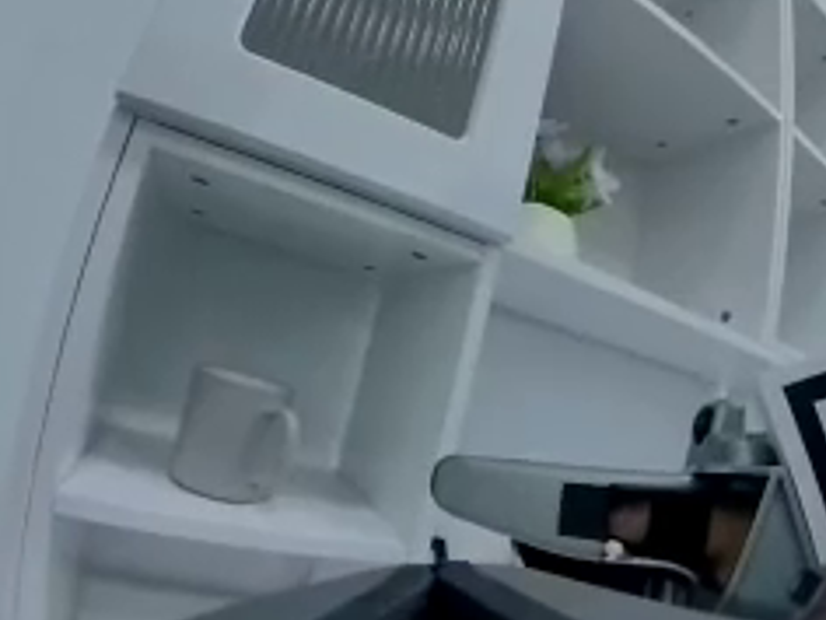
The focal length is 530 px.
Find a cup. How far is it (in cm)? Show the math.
Pixel: (239, 429)
Edge pixels: (179, 424), (288, 451)
Size in pixels = √((288 − 179)² + (451 − 424)²) = 112 px
Physical size ≈ 8.6 cm
Depth = focal length × physical size ÷ size in pixels = 530 × 8.6 ÷ 112 = 40.7 cm
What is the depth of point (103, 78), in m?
0.486
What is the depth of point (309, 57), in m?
0.349
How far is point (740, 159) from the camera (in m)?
0.657
